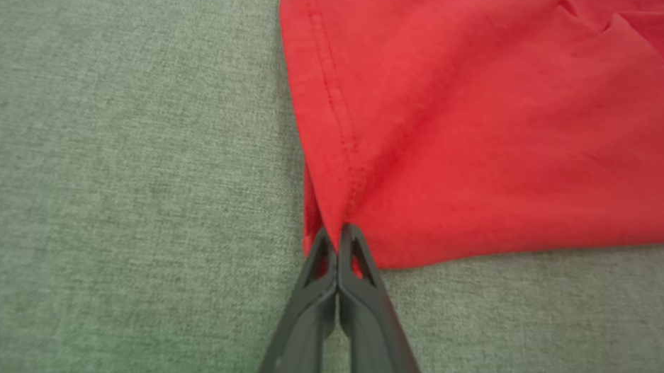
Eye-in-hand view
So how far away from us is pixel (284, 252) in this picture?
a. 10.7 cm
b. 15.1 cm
a. 10.7 cm

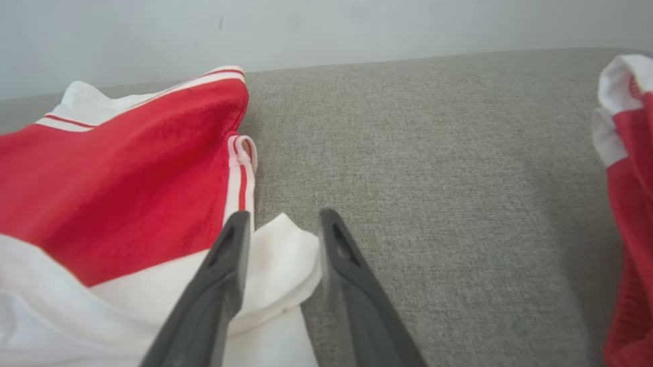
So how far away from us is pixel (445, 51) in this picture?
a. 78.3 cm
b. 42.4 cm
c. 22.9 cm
b. 42.4 cm

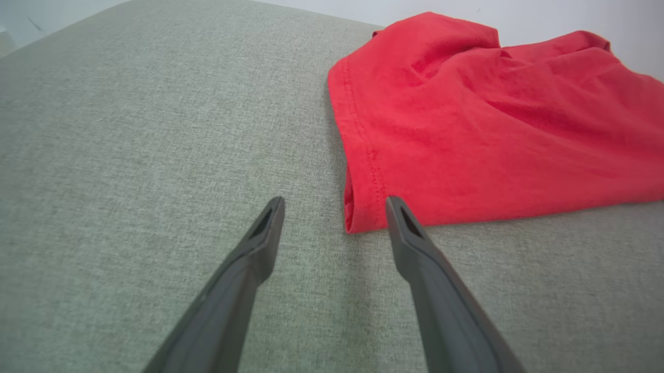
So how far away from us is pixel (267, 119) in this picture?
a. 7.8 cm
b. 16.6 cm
b. 16.6 cm

